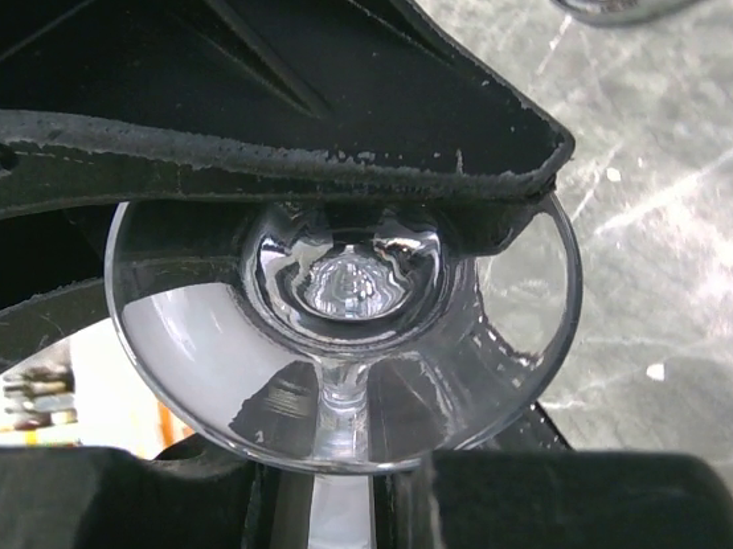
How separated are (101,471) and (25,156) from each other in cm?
5.4

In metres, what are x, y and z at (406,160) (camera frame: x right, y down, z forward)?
(0.006, -0.016, 0.073)

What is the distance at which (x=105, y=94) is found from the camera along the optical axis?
0.247 feet

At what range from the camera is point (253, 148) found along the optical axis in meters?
0.072

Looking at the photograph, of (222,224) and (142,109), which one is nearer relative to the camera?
(142,109)

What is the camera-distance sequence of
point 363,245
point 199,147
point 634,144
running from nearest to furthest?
1. point 199,147
2. point 363,245
3. point 634,144

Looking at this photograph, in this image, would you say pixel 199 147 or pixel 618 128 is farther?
pixel 618 128

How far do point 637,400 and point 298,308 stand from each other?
9.38 inches

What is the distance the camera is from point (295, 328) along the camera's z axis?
10.3cm

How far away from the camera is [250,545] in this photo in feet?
0.189

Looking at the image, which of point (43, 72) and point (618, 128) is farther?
point (618, 128)

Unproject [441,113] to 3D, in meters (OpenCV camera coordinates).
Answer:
(0.011, -0.023, 0.076)

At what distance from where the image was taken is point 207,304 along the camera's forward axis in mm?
100

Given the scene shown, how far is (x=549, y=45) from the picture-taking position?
0.317m

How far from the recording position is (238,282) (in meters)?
0.102

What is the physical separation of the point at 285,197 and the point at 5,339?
0.236 feet

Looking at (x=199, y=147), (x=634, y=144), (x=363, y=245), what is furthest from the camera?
(x=634, y=144)

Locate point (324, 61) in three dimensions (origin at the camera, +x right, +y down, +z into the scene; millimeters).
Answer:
(-6, -32, 79)

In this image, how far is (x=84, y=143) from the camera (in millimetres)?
68

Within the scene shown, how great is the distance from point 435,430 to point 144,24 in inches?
3.11

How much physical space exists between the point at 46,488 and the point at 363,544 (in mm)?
273

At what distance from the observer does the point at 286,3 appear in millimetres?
83

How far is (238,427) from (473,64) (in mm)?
67
